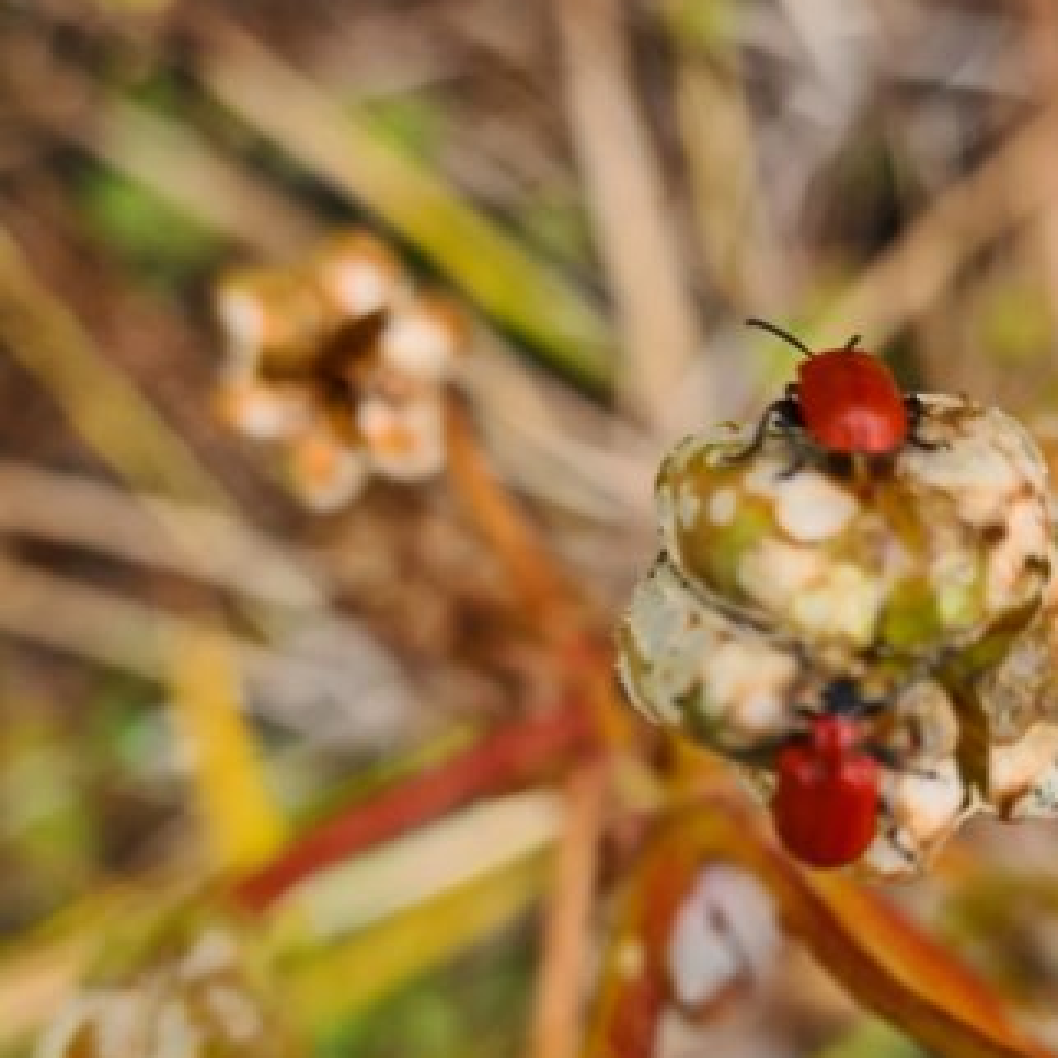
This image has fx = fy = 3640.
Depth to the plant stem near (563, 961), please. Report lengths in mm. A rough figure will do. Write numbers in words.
two hundred twelve millimetres
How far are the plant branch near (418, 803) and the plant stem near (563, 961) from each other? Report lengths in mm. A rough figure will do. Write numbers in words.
thirteen millimetres
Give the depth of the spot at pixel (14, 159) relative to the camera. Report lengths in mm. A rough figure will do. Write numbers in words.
two hundred seventy-seven millimetres
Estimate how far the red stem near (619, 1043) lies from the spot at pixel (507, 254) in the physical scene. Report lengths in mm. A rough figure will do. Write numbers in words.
one hundred five millimetres
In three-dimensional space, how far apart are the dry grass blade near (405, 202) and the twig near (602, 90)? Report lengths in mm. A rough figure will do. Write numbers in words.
nineteen millimetres
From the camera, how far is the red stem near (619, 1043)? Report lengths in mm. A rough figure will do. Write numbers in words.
one hundred ninety millimetres
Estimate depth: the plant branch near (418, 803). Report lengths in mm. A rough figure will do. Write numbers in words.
two hundred nine millimetres
